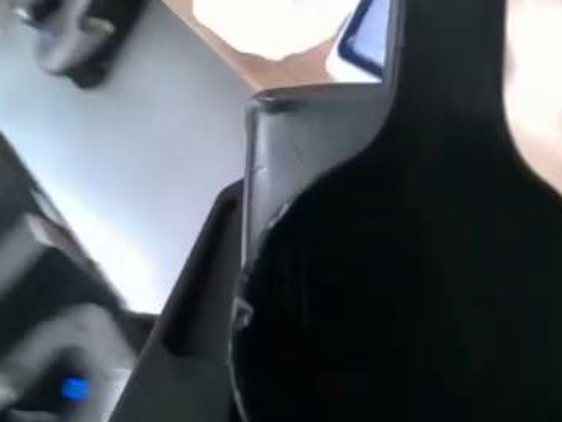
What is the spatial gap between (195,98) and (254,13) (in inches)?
48.88

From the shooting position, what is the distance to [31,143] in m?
2.238

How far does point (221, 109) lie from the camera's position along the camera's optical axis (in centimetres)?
161.7

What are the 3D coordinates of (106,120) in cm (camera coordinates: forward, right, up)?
(195.0, -65.1, 33.5)

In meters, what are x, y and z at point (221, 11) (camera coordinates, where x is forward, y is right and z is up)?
(0.515, -0.059, 0.195)

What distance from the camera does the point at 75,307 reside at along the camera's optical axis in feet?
1.713

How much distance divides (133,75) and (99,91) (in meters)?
0.187

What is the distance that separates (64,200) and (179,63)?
69.3 cm

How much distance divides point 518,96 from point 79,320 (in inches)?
16.94

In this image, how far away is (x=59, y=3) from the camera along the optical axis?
1.812 m

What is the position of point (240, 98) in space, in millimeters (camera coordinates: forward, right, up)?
(1589, -125, 341)

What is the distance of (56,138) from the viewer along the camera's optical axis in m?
2.122

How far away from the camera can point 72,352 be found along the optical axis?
1.591ft

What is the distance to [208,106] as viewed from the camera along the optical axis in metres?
1.651

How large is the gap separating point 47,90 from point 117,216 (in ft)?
2.796

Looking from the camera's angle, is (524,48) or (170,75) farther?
(170,75)

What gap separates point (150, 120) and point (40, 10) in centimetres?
54.7

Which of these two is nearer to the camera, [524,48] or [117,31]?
[524,48]

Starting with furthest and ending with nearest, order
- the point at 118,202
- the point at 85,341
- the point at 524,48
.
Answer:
the point at 118,202 > the point at 85,341 > the point at 524,48

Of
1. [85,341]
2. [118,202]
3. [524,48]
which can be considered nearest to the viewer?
[524,48]

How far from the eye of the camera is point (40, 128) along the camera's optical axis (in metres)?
2.217

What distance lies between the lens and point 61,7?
71.18 inches
